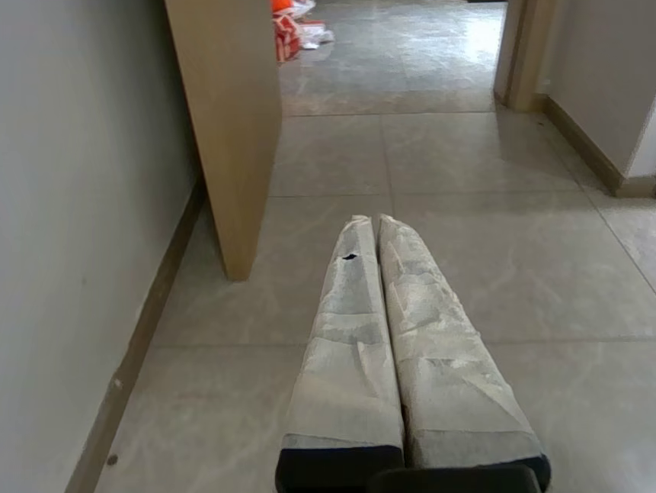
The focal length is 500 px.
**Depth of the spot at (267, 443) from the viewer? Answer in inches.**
around 36.0 inches

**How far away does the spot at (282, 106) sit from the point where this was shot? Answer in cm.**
around 214.0 centimeters

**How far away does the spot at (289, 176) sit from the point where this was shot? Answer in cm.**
around 168.9 centimeters

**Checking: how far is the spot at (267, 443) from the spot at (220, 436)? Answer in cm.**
around 9.2 centimeters

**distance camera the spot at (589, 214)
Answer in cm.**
around 145.8 centimeters

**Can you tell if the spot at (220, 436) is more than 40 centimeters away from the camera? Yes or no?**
yes

